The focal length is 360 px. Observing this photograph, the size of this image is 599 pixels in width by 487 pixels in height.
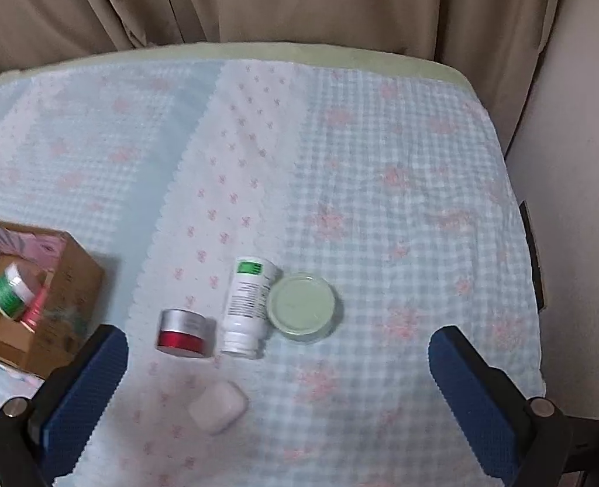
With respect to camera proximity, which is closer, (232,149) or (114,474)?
(114,474)

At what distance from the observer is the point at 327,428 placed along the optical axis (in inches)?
12.78

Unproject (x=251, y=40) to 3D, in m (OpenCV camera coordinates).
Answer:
(-0.104, -0.461, 0.712)

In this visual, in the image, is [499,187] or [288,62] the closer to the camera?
[499,187]

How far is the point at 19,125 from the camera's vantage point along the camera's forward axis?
1.964 feet

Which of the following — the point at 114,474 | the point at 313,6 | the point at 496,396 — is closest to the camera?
the point at 496,396

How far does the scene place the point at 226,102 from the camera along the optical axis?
0.58 metres

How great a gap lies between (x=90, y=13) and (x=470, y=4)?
3.029 ft

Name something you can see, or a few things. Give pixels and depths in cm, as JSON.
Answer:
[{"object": "pale green round tub", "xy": [304, 308], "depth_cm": 35.8}, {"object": "green label", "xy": [247, 308], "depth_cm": 35.7}, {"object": "silver lid", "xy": [185, 326], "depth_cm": 34.6}, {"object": "small white rounded case", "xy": [217, 407], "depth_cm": 33.6}]

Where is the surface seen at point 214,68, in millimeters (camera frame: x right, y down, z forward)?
(-166, -348, 635)

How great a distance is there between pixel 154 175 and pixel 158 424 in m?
0.35

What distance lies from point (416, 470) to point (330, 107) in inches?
20.97

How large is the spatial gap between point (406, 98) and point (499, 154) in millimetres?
192

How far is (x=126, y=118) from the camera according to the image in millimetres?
572

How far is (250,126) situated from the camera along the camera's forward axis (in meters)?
0.55

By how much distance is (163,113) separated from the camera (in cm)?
57.3

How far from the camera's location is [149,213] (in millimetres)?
466

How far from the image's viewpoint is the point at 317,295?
1.191 ft
